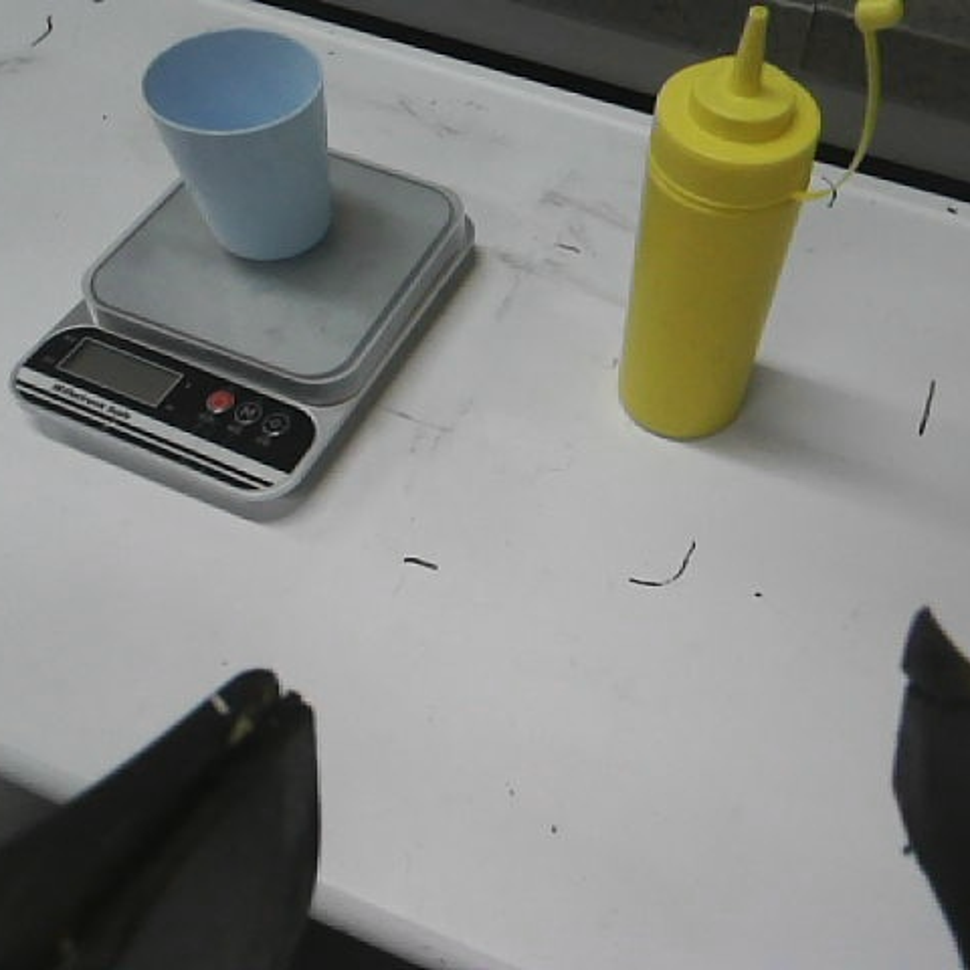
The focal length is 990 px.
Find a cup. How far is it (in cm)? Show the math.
Pixel: (233, 95)
Edges: (181, 176), (324, 105)
Size in pixels = sqrt((324 - 181)^2 + (176 - 105)^2) = 160 px
Physical size: about 7.0 cm
Depth = focal length * physical size / size in pixels = 990 * 7.0 / 160 = 43.3 cm
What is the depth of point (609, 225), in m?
0.56
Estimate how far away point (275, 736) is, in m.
0.10
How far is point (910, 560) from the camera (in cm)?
44.9
